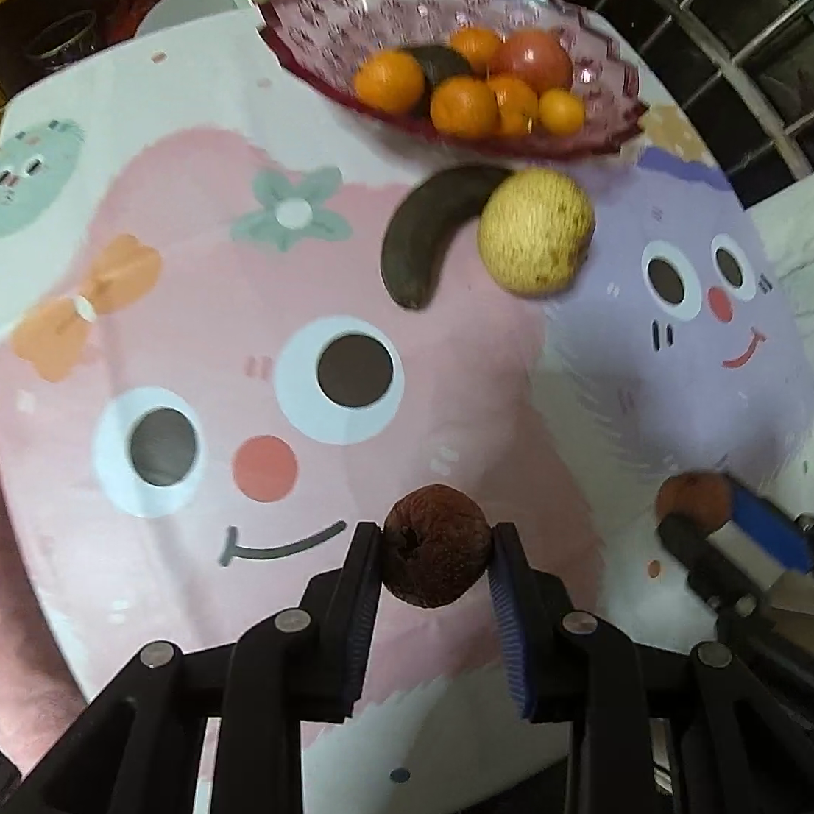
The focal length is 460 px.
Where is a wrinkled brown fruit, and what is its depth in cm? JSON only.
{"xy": [437, 553], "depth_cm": 10.9}
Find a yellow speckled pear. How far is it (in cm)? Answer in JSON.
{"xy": [535, 229], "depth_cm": 20.9}
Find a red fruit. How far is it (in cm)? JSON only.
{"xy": [533, 60], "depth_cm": 22.4}
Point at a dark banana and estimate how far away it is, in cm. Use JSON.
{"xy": [430, 233], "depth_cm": 23.2}
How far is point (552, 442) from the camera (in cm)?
26.0
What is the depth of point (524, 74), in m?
0.232
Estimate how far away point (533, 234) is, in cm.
21.0
